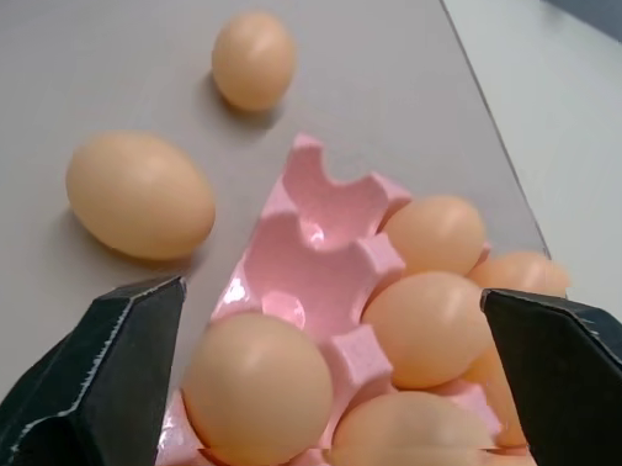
> What's the actual width across the egg? Say it as you would aloud.
four centimetres
> Where along the depth axis is the egg, counting from the camera? Say it as you would aloud.
twelve centimetres
